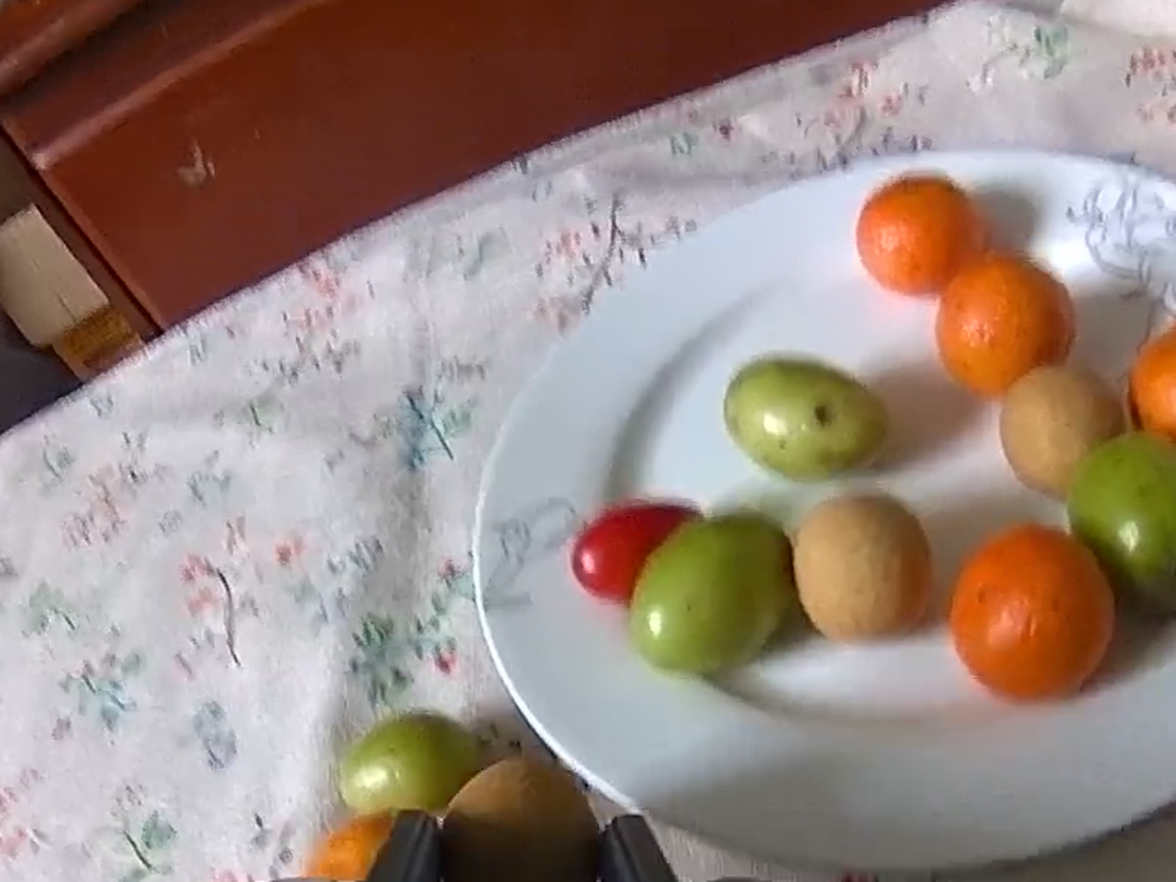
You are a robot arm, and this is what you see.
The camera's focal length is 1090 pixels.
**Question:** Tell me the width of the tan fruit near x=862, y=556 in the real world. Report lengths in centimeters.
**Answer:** 2.6 centimeters

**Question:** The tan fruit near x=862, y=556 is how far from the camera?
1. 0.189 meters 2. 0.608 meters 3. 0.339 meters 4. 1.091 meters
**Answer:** 1

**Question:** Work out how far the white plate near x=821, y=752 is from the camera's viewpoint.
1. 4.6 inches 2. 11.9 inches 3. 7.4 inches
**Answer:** 3

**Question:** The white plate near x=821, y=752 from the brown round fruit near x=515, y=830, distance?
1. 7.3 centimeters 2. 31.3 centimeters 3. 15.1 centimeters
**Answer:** 1

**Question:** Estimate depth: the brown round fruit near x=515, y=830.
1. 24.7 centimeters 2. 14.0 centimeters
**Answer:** 2

